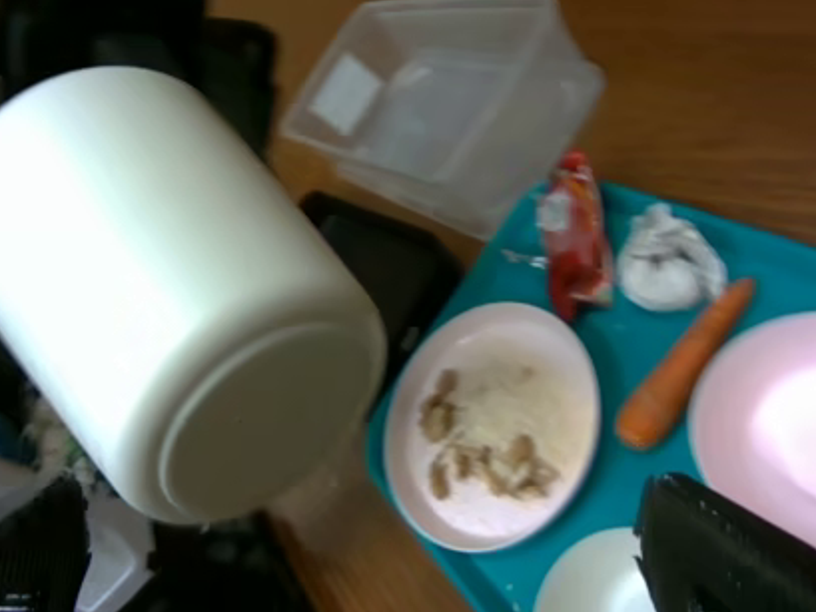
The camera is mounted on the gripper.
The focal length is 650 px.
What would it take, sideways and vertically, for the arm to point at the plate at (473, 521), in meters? 0.076 m to the right, 0.282 m down
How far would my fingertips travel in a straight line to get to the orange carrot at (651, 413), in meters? 0.345 m
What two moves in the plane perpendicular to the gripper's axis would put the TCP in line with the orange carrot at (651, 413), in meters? 0.172 m to the right, 0.170 m down
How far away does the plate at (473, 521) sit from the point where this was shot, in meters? 0.458 m
